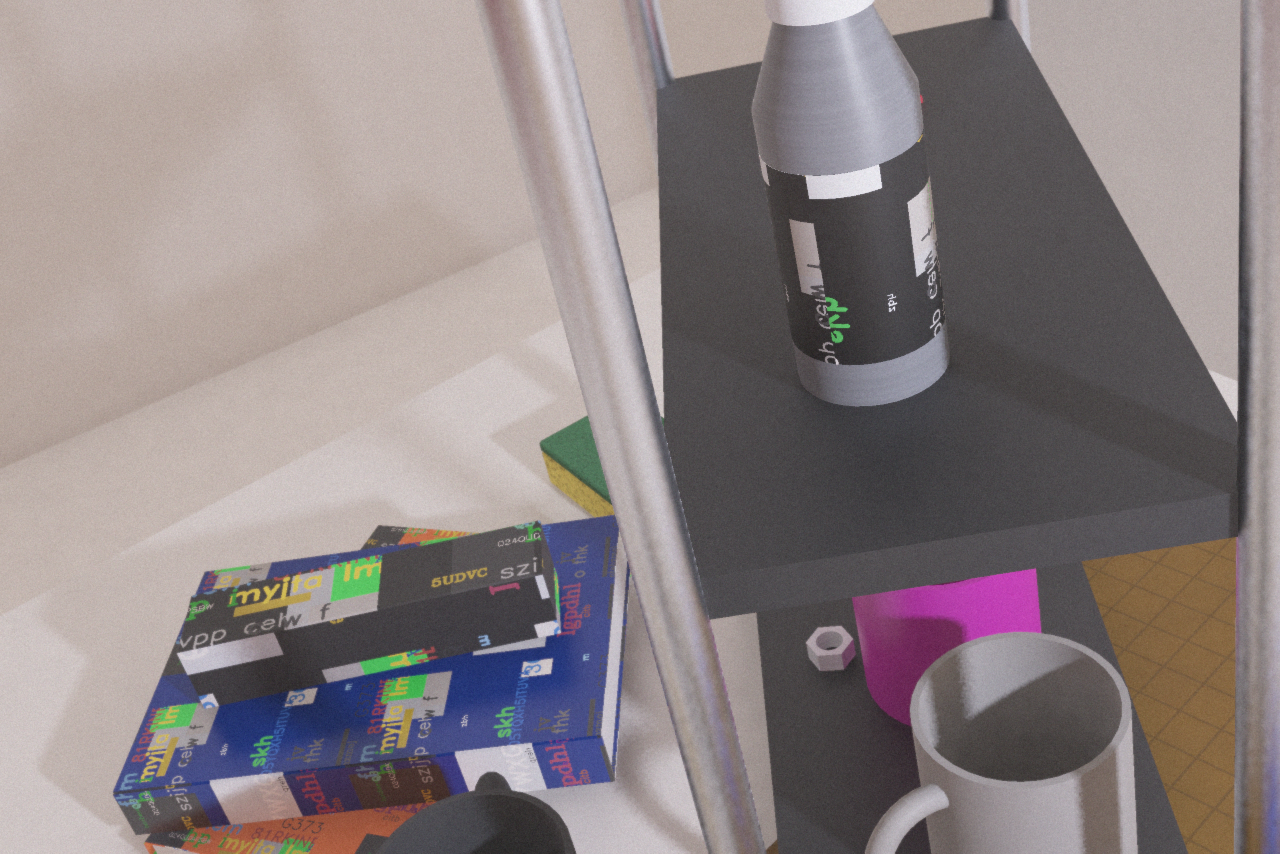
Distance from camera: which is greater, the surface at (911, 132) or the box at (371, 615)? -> The box at (371, 615)
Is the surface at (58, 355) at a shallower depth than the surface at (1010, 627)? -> No
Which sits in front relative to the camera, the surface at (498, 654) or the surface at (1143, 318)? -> The surface at (1143, 318)
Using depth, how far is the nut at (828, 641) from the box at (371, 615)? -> ~216 mm
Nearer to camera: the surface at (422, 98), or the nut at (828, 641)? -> The nut at (828, 641)
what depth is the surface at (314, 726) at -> ~736 mm
